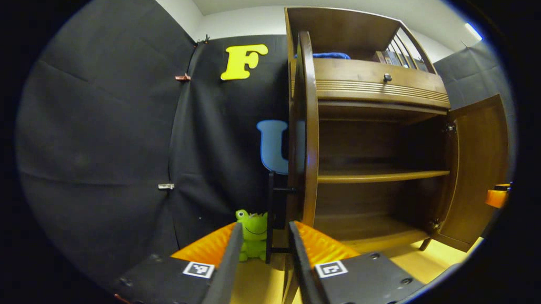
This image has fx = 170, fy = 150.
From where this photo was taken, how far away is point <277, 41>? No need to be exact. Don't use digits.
Thirty-six inches

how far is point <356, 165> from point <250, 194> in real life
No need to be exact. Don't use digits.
Twenty-three inches

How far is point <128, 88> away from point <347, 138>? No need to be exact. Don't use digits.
Thirty-nine inches

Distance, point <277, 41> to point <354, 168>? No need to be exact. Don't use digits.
Forty inches

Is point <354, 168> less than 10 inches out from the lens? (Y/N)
N

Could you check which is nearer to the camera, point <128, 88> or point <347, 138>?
Point <128, 88>

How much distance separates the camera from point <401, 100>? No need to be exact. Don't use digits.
Fourteen inches

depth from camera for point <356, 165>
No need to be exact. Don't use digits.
Twenty-eight inches

